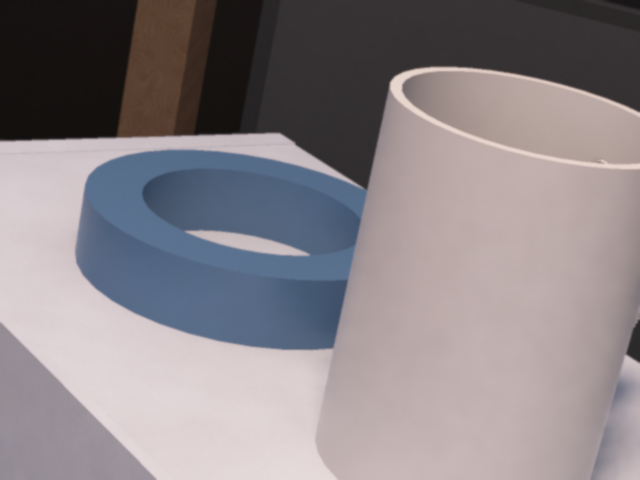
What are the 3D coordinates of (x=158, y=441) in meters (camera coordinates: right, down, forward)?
(-0.043, 0.054, 0.444)

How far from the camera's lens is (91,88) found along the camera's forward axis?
3479mm

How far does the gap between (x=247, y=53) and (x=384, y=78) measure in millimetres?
2606

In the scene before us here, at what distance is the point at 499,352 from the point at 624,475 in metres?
0.09

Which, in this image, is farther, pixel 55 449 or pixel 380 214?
pixel 55 449

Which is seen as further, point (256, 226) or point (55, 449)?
point (256, 226)

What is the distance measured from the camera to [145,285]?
513 mm

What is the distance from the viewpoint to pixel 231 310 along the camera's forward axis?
19.96 inches

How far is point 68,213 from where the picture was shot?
1.922 ft

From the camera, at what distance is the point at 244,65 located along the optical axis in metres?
3.43

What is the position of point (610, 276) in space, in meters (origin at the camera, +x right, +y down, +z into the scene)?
(0.072, 0.009, 0.411)

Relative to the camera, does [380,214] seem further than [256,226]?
No

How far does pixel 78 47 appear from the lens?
345.1 cm

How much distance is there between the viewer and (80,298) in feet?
1.71

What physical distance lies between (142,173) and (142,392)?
0.391ft

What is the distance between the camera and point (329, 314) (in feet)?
1.69

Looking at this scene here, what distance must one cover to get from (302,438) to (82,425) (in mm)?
61

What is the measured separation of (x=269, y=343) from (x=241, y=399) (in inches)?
1.51

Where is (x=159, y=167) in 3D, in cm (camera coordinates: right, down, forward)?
(-5.6, -2.5, 57.7)

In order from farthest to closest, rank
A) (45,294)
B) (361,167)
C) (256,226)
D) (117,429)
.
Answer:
(361,167) > (256,226) > (45,294) > (117,429)

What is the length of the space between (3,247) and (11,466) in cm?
8.5

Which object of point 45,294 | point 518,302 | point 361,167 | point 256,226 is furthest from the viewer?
point 361,167

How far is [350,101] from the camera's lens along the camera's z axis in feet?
2.80
